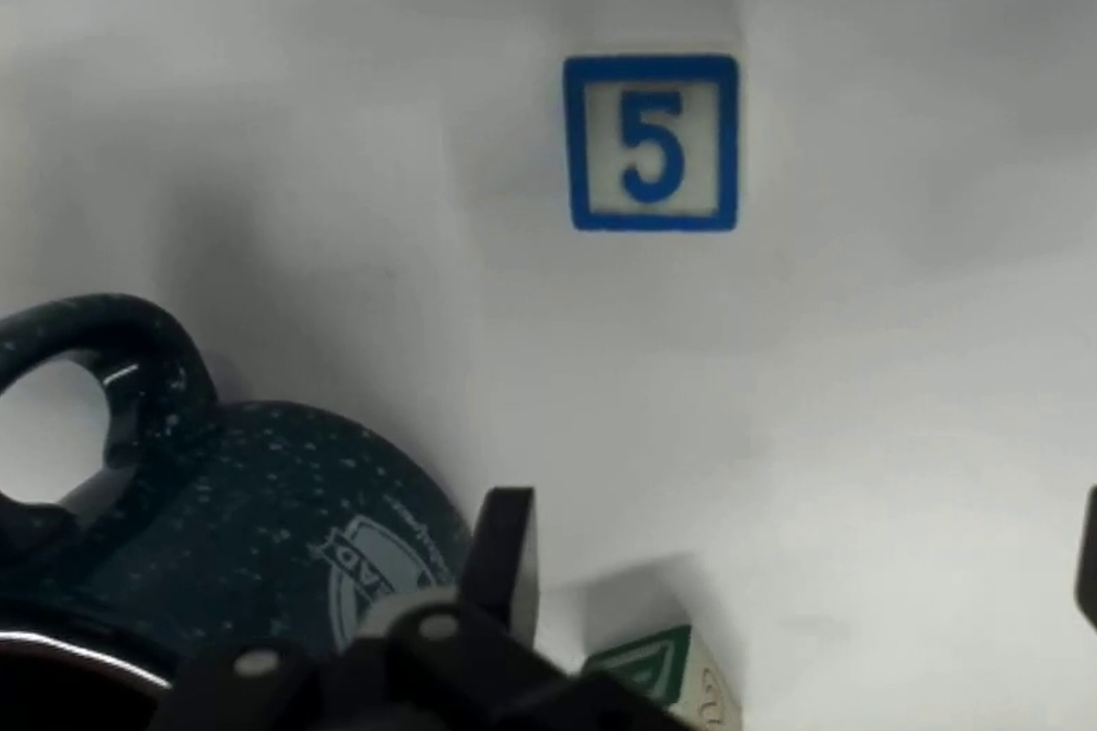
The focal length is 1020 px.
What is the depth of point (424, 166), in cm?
21.4
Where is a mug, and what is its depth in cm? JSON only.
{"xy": [256, 517], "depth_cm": 19.6}
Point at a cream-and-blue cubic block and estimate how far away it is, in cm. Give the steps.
Position in the image: (651, 104)
Endpoints: (651, 54), (651, 230)
Apparent size = 230 − 54 = 176 px
Real size ≈ 2.9 cm
Depth = focal length × real size / apparent size = 1020 × 2.9 / 176 = 16.8 cm
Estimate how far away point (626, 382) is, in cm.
22.6
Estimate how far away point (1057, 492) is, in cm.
22.1
